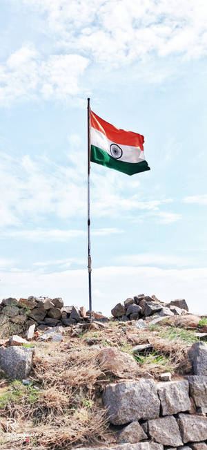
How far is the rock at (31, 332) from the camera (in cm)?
864.5
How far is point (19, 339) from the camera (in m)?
6.875
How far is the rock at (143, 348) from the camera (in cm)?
664.5
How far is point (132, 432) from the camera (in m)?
5.242
